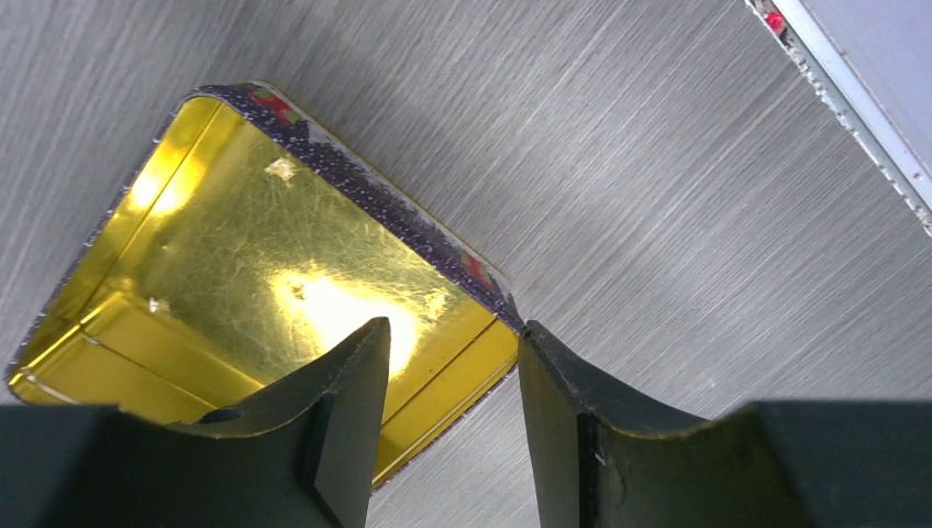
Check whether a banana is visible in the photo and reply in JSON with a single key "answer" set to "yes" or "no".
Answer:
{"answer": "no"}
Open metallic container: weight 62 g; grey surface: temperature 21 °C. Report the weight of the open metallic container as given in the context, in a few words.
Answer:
62 g
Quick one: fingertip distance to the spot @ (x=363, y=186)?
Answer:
69mm
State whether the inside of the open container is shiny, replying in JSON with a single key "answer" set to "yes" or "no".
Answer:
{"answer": "yes"}
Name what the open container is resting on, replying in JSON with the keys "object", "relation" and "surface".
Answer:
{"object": "open container", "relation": "on", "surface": "grey streaked surface"}
